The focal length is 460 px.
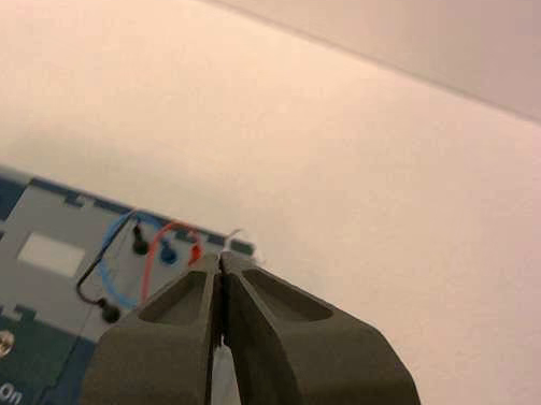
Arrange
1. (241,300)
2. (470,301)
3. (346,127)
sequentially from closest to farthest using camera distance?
1. (241,300)
2. (470,301)
3. (346,127)

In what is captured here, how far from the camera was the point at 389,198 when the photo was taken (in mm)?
505

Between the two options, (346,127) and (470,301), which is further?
(346,127)

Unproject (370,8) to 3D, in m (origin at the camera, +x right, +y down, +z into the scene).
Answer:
(0.115, -0.231, 0.557)

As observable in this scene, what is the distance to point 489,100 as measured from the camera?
58.8cm

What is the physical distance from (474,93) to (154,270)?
45.2 centimetres

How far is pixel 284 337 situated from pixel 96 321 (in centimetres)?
27.0

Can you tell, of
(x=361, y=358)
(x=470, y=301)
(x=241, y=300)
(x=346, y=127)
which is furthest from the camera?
(x=346, y=127)

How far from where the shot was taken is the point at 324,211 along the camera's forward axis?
486 mm

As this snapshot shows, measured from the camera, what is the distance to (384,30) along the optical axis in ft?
1.88

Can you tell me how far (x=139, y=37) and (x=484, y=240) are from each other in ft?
1.55

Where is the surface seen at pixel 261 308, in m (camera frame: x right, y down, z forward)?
(-0.002, 0.022, 0.096)

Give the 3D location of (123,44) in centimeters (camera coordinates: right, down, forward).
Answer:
(-19.5, -21.0, 57.6)

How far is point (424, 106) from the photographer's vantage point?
0.58 metres

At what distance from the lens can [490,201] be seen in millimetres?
519

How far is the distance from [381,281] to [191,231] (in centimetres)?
19.6

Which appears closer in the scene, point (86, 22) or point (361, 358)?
point (361, 358)

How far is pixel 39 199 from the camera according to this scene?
1.163 feet

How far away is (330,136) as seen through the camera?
1.762 feet

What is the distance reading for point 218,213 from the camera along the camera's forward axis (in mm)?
468

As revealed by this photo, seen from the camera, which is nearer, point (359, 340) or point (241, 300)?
point (359, 340)

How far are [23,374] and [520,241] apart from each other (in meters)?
0.47

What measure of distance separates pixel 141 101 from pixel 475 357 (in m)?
0.43
